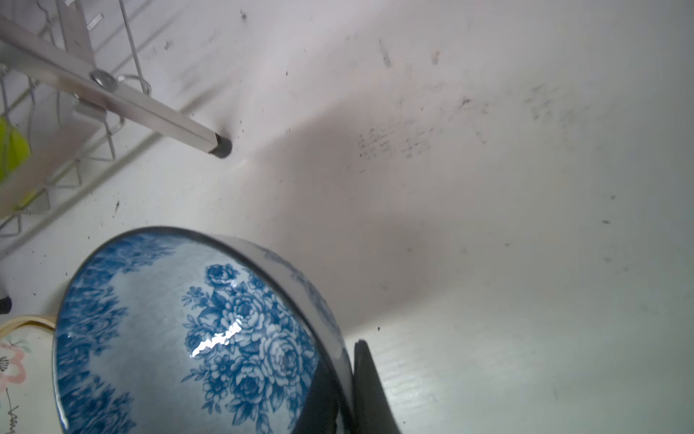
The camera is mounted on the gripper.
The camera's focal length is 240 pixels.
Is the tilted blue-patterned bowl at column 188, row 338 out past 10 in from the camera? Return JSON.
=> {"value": false}
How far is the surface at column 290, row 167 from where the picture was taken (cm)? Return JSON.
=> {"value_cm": 17.8}
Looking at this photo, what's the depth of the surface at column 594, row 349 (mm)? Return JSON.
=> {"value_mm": 122}
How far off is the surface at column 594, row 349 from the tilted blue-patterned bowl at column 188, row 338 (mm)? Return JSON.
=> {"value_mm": 199}
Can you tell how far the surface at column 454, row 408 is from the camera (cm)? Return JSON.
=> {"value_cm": 13.6}
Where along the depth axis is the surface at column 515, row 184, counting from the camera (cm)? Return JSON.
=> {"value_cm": 13.8}
